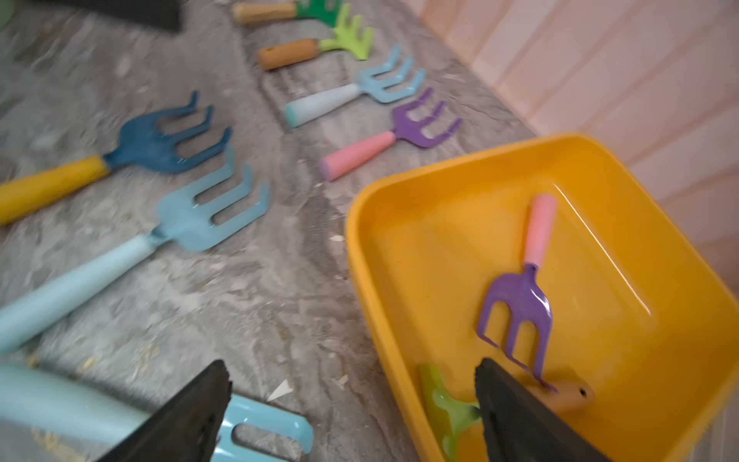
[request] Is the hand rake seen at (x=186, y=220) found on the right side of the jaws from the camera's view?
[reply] No
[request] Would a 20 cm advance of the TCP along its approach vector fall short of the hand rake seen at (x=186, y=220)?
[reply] No
